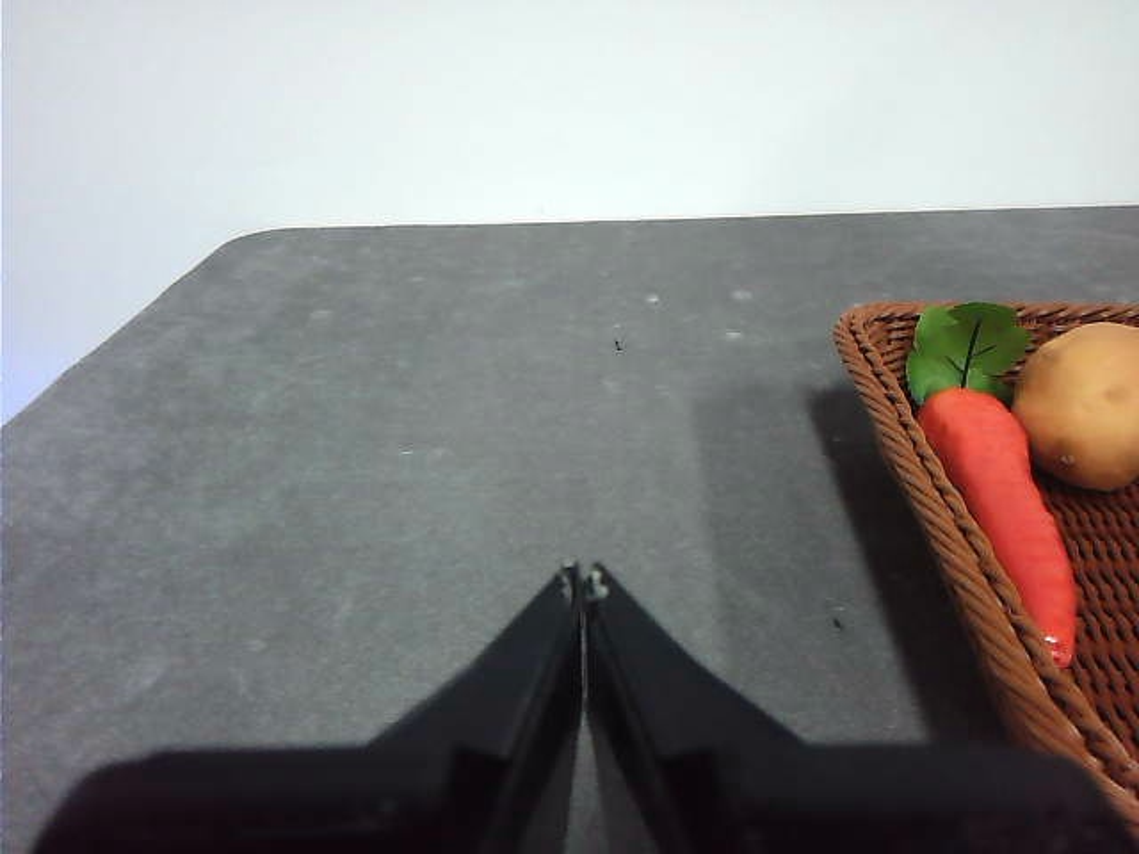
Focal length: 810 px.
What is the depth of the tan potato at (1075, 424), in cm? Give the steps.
Actual size ≈ 6.5 cm
Edges: (1075, 330), (1075, 484)
Size in pixels = 484 - 330 = 154 px
Distance from the camera = focal length * actual size / size in pixels = 810 * 6.5 / 154 = 34.2 cm
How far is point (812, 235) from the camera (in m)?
0.680
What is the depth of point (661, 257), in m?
0.649
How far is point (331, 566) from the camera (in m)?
0.326
